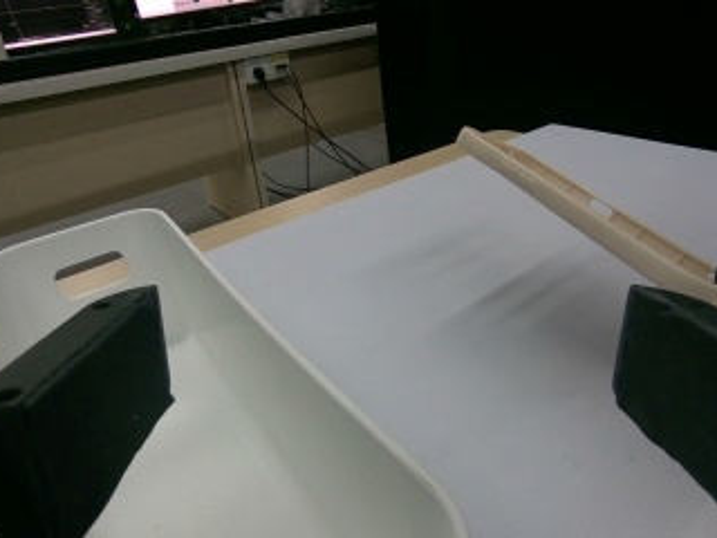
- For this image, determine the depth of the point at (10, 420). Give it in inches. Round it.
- 2in.
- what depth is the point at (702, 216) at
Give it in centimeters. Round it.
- 42cm.
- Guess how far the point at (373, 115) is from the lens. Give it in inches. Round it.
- 80in.
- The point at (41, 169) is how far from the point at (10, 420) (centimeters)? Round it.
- 176cm.
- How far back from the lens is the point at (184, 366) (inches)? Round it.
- 12in.
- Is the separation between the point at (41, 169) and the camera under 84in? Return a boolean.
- True
